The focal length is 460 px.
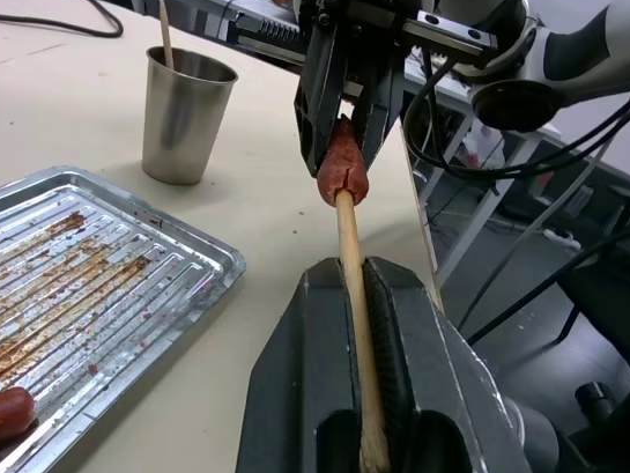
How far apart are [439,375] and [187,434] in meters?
0.154

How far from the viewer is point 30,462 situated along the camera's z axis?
149mm

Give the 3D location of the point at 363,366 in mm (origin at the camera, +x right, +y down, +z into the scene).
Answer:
(8, 21, 73)

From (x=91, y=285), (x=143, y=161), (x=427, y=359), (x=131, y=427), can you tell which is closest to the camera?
(x=427, y=359)

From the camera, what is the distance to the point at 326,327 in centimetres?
6.8

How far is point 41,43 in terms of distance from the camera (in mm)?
481

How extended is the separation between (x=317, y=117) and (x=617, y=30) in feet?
0.891

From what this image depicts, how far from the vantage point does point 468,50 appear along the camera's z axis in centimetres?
18.9

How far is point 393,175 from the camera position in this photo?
0.515 metres

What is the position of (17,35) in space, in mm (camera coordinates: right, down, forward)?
(-312, -211, 478)

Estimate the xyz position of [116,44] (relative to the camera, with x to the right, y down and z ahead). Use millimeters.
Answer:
(-245, -236, 561)

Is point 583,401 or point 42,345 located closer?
point 42,345

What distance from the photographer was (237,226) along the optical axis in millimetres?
331

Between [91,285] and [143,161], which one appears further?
[143,161]

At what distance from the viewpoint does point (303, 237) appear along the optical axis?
0.345 meters

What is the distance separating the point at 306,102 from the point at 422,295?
115 mm

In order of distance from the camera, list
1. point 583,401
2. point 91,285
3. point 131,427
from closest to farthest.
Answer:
point 131,427, point 91,285, point 583,401

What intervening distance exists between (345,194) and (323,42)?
8.3 centimetres

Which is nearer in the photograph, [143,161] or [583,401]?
[143,161]

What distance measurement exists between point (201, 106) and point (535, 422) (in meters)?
0.392

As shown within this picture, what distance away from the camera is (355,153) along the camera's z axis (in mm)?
154

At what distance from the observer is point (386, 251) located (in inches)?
14.47
